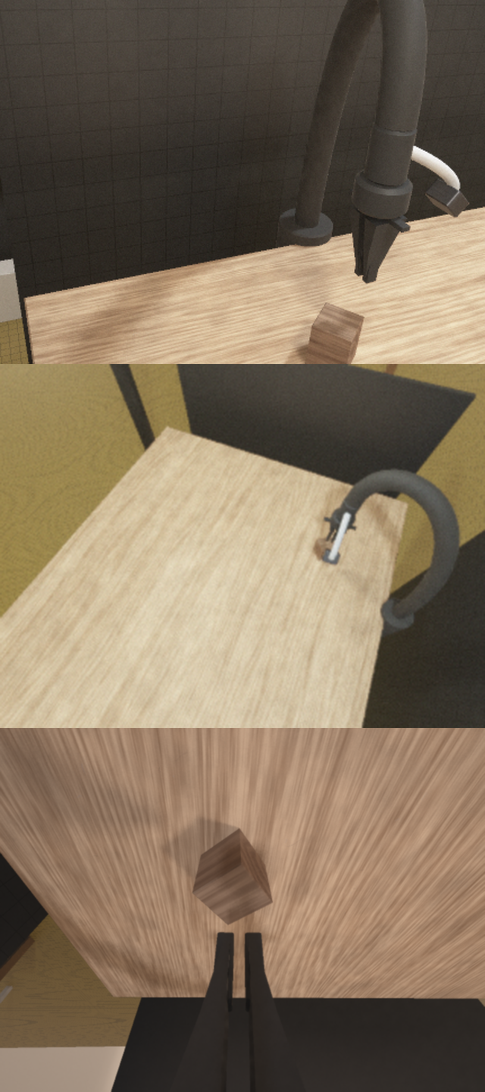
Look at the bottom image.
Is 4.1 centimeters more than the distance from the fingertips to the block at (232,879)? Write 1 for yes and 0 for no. 0
